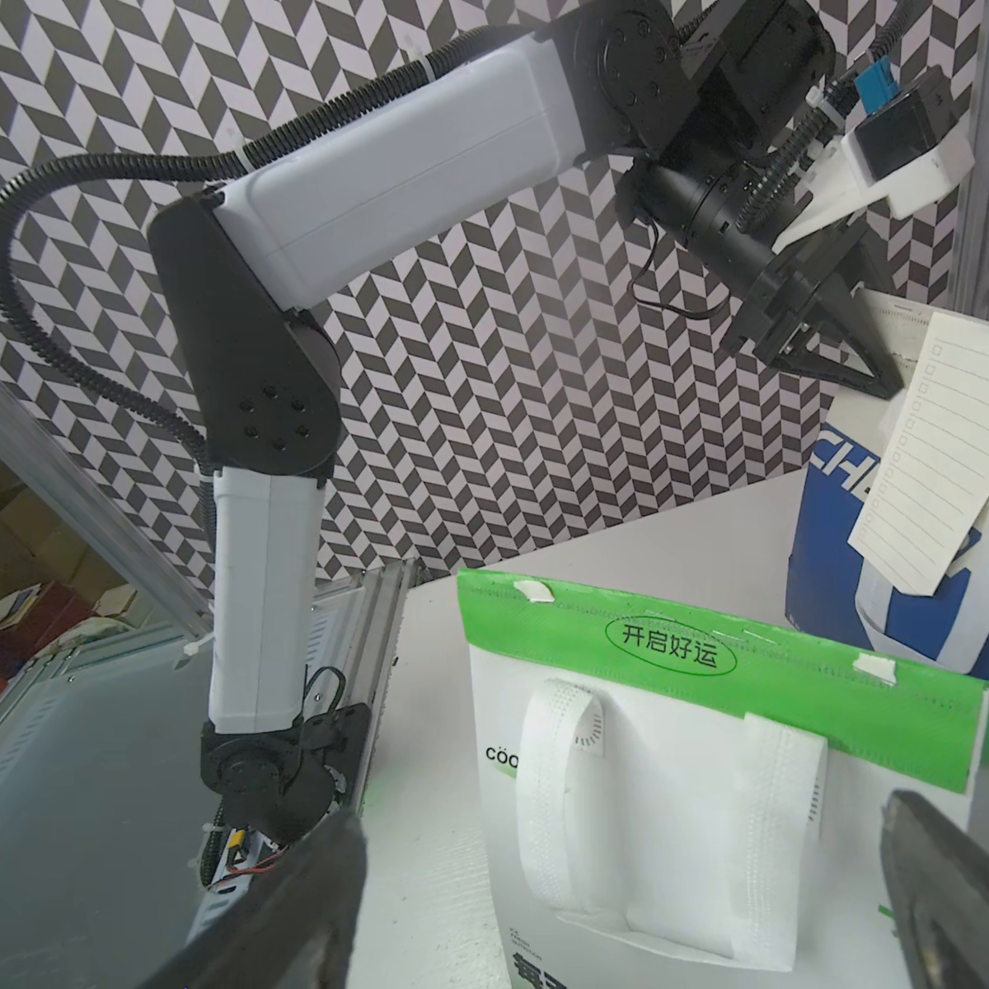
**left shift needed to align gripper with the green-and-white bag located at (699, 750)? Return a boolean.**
False

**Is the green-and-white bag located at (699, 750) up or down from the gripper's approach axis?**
Move the gripper down.

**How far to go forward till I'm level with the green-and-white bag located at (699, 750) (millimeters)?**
Looks like 79 mm.

